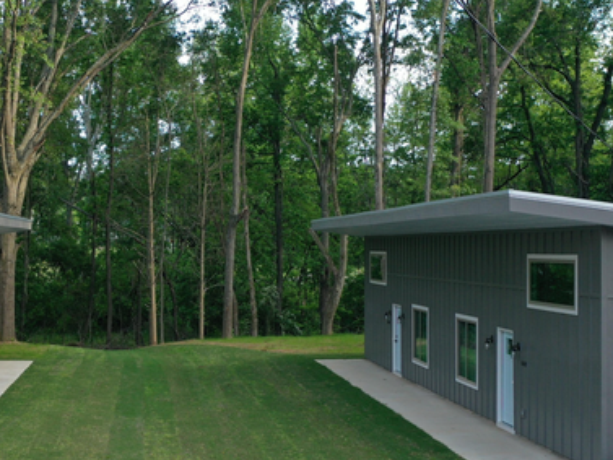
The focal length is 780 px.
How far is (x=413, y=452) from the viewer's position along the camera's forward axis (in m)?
9.72

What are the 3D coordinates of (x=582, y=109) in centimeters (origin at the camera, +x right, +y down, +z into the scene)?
(1017, -442, 2917)

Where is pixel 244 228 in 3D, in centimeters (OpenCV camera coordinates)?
(-249, -6, 3135)

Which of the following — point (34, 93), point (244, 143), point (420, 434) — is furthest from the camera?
point (244, 143)

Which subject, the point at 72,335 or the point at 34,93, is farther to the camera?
the point at 72,335

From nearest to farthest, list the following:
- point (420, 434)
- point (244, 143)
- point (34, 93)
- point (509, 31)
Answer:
point (420, 434)
point (34, 93)
point (509, 31)
point (244, 143)

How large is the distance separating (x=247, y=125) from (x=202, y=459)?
21972 mm

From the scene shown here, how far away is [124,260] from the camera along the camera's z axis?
33.3 metres

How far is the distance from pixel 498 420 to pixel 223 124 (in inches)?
794

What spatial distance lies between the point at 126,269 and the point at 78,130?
6.13 metres

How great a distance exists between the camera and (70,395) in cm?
1379

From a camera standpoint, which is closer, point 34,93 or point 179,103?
point 34,93

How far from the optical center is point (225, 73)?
29282 millimetres

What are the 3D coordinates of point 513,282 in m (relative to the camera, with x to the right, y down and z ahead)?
(2.87, 0.73, 10.94)

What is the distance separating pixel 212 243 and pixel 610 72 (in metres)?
15.9

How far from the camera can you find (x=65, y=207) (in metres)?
33.3

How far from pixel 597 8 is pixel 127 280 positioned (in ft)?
68.4

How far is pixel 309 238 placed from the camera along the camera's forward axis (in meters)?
34.1

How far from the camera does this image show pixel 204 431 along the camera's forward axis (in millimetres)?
10908

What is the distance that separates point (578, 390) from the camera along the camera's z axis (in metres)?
9.07

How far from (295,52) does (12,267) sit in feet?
48.8

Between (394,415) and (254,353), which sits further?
(254,353)

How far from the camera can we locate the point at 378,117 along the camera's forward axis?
22.8m
